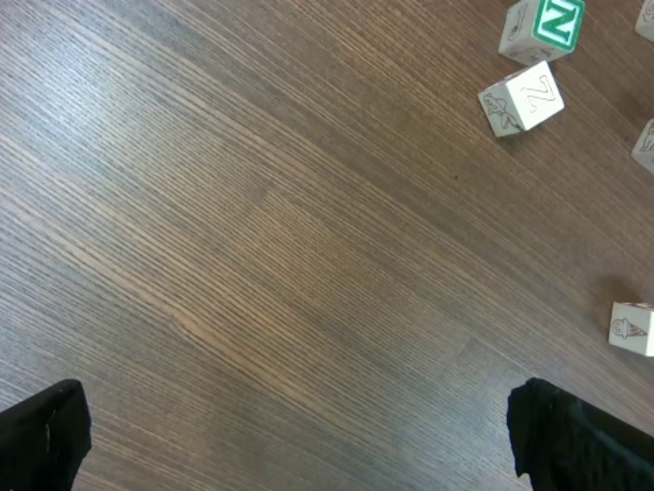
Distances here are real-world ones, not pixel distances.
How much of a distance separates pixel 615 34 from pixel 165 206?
12.31 inches

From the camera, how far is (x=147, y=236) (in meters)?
0.239

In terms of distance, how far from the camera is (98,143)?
229mm

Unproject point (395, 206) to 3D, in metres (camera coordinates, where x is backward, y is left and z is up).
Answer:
(-0.274, -0.042, 0.024)

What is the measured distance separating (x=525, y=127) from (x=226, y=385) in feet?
0.748

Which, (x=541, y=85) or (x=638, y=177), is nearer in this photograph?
(x=541, y=85)

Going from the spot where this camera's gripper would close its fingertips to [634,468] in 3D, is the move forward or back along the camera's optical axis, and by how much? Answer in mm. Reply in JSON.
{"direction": "back", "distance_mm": 30}

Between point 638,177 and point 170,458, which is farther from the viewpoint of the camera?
point 638,177

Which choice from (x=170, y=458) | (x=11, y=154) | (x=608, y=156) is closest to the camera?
(x=11, y=154)

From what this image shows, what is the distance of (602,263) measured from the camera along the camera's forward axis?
31.6 centimetres

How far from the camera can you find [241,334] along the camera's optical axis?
0.256 m

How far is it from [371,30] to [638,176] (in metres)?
0.215

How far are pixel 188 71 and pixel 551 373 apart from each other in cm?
30.5

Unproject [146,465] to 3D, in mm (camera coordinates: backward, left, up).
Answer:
(-248, 104, -127)

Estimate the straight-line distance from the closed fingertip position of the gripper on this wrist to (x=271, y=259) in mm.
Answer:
166

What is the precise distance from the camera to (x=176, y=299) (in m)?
0.245

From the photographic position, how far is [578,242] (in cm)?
30.9

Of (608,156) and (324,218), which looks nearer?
(324,218)

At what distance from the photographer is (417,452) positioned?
0.292 metres

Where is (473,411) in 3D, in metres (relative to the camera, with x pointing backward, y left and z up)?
(-0.300, -0.098, -0.111)

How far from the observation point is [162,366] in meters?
0.246

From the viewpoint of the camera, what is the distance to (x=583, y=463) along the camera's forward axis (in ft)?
0.250

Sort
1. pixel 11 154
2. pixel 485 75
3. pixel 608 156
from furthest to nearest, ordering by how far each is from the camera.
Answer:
pixel 608 156 > pixel 485 75 > pixel 11 154

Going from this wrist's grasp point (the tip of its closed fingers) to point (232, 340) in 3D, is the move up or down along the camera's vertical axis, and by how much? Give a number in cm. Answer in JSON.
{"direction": "down", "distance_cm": 2.1}

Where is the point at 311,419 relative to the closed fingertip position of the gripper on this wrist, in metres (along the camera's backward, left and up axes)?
(-0.176, 0.005, -0.073)

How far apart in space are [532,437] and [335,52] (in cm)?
22.7

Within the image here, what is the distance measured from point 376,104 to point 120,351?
20.5cm
